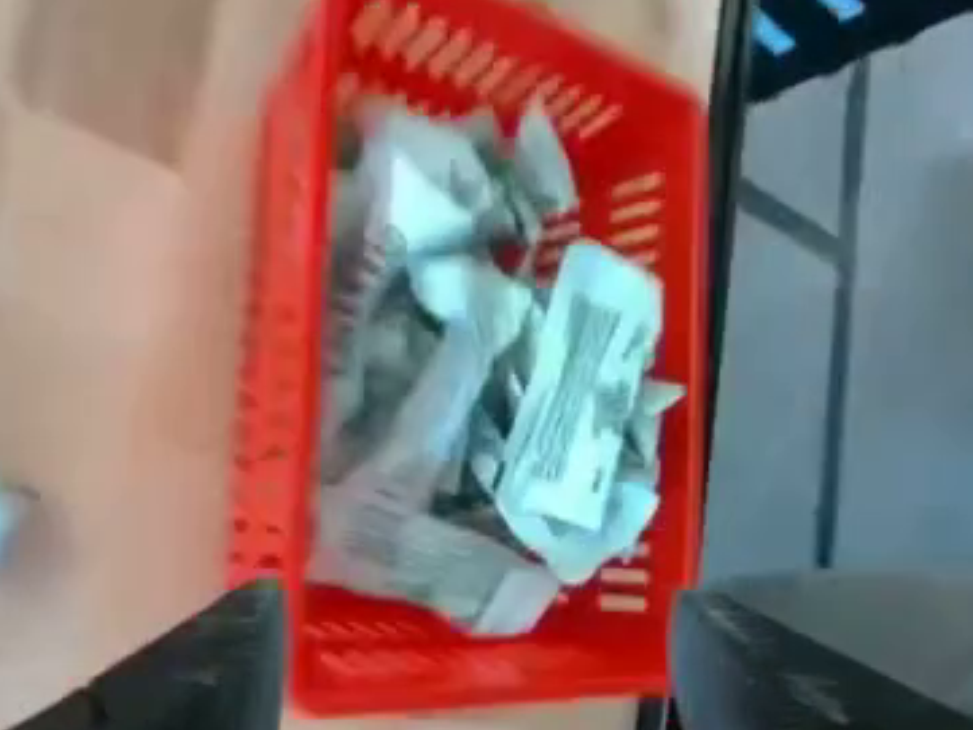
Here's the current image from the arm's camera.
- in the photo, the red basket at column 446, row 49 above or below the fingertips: above
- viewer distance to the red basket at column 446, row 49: 199mm
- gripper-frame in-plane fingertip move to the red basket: 3mm to the left, 80mm up
